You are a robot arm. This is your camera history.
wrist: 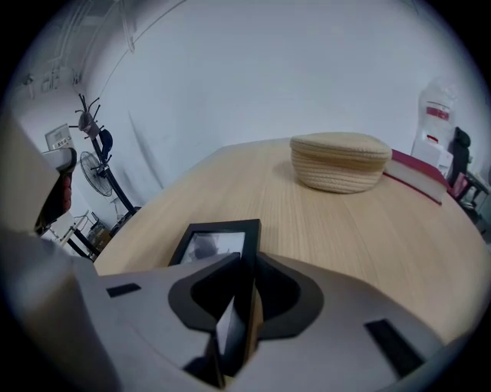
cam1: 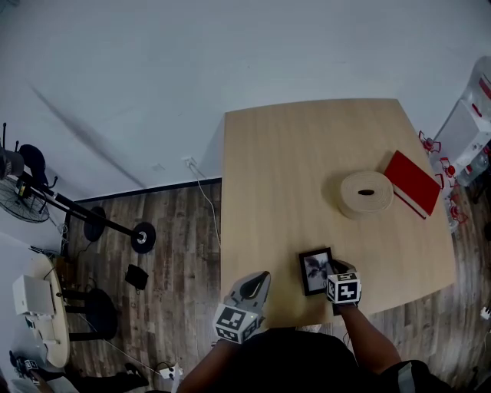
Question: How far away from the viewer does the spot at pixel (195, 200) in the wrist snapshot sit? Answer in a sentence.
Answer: The depth of the spot at pixel (195, 200) in the wrist snapshot is 28.0 centimetres.

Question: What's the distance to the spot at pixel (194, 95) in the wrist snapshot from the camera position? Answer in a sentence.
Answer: Along the camera's viewing axis, the spot at pixel (194, 95) in the wrist snapshot is 62.8 centimetres out.

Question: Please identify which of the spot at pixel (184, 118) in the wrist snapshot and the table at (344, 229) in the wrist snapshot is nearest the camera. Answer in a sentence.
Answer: Of the table at (344, 229) in the wrist snapshot and the spot at pixel (184, 118) in the wrist snapshot, the one nearer the lens is the table at (344, 229) in the wrist snapshot.

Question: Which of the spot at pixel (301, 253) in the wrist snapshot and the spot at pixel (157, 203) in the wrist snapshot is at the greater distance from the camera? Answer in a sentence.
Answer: Of the spot at pixel (301, 253) in the wrist snapshot and the spot at pixel (157, 203) in the wrist snapshot, the one with the larger depth is the spot at pixel (157, 203) in the wrist snapshot.

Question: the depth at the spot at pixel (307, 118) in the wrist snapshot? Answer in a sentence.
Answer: The distance between the lens and the spot at pixel (307, 118) in the wrist snapshot is 58.9 centimetres.

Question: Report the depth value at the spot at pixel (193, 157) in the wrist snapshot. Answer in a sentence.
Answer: The spot at pixel (193, 157) in the wrist snapshot sits 95.3 centimetres from the camera.

